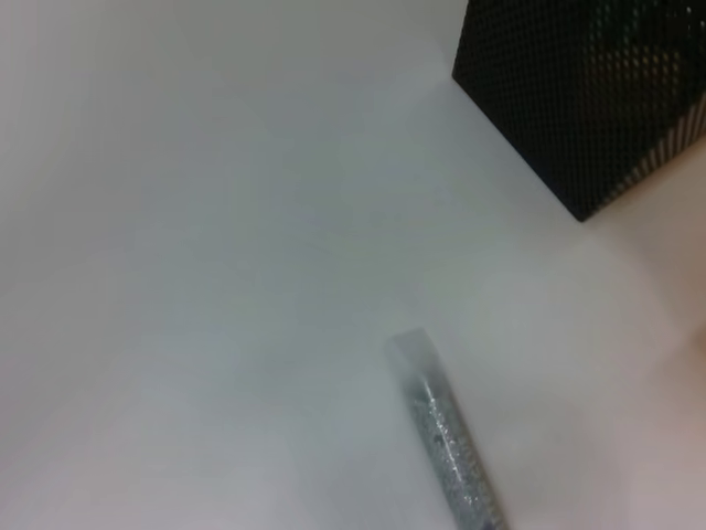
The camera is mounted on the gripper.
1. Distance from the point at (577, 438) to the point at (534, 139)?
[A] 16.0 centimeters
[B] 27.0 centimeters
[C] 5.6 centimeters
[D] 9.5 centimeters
D
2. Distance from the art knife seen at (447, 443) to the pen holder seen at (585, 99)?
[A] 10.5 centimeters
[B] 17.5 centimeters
A
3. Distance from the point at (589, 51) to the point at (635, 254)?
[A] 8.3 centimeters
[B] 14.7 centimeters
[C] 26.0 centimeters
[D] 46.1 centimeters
A
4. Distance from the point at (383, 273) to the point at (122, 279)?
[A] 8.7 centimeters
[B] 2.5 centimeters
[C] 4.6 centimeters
A
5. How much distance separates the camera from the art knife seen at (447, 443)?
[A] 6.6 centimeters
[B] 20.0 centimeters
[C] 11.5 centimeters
B
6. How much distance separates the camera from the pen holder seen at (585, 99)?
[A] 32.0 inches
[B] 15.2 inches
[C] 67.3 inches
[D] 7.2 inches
D
